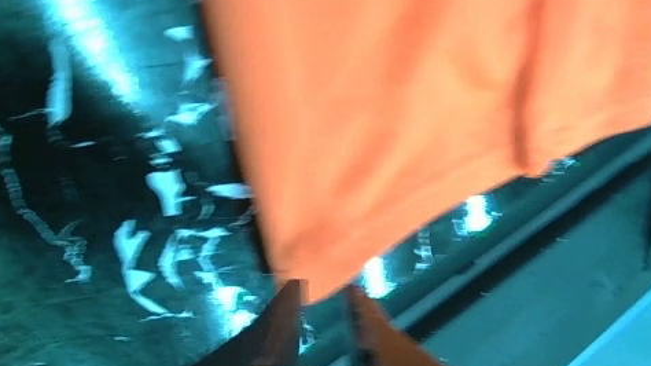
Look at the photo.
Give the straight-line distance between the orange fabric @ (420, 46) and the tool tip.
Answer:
About 0.088 m.
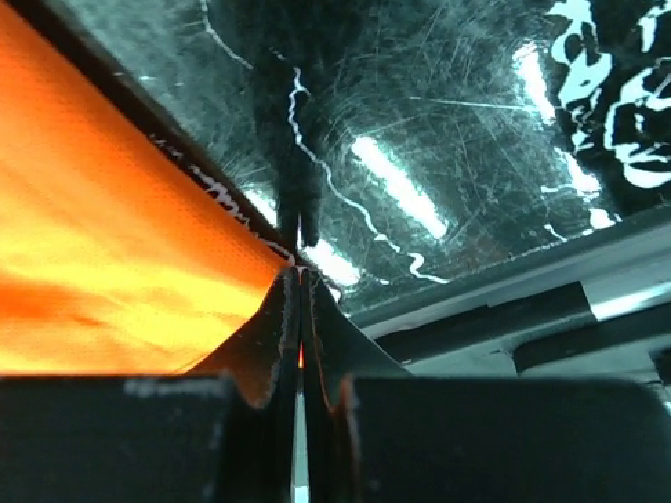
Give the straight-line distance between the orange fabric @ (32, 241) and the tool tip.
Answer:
About 0.070 m.
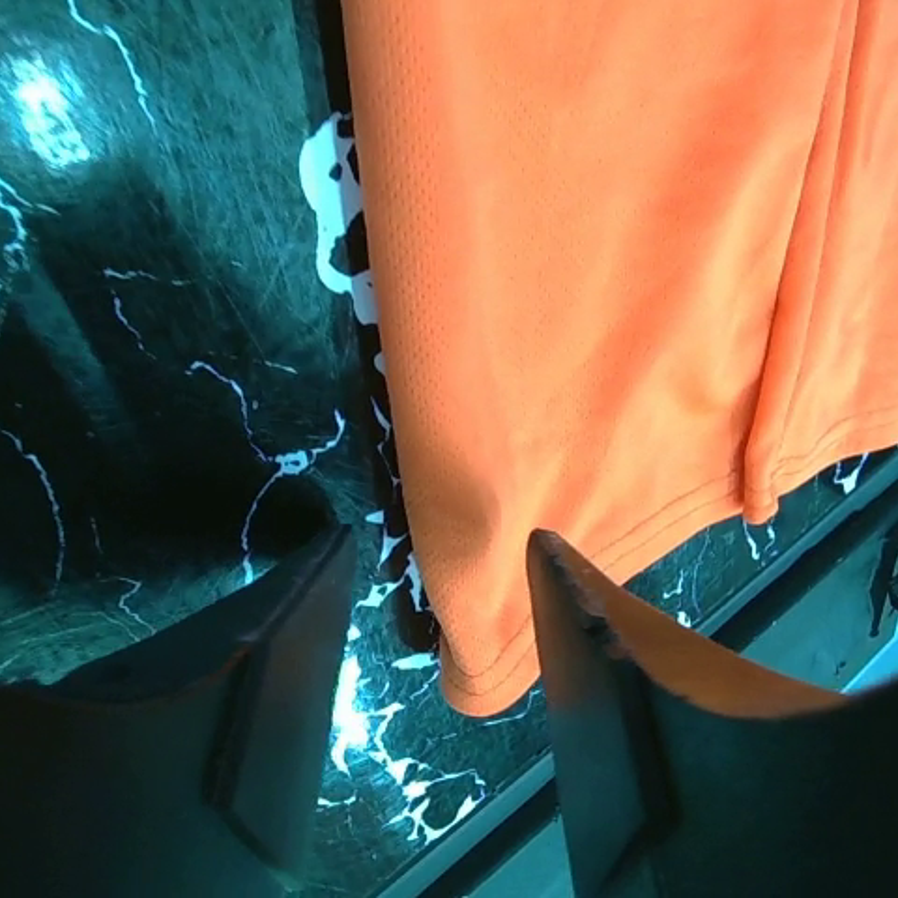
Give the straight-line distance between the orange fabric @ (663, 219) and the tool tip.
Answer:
About 0.091 m.
